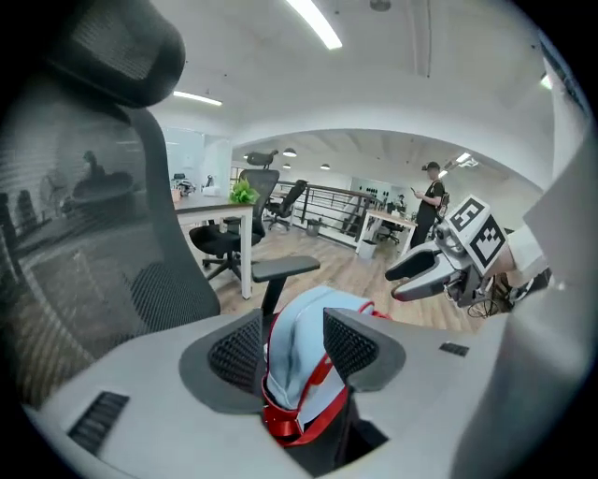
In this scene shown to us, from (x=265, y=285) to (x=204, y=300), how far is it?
1.082 metres

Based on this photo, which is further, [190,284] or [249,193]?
[249,193]

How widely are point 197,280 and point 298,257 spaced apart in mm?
342

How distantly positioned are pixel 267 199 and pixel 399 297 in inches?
45.50

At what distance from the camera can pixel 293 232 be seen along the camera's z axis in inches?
115.08

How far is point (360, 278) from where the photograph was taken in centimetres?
164.5

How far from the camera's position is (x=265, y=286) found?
4.160 ft

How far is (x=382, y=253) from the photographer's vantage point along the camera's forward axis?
2602mm

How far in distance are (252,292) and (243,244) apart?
51.1 centimetres

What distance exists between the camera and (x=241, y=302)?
40.95 inches

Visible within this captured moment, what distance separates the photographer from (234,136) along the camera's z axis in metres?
4.059

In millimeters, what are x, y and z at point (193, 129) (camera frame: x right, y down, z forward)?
(-3067, -3263, 2974)

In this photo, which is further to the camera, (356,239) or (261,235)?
(356,239)

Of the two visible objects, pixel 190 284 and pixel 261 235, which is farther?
pixel 261 235

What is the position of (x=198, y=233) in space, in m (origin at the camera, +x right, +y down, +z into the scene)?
(-0.831, -0.052, 1.045)

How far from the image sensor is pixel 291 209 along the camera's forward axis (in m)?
2.942

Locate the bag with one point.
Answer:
(302,323)

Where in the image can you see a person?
(432, 200)

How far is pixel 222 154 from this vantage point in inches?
174.09
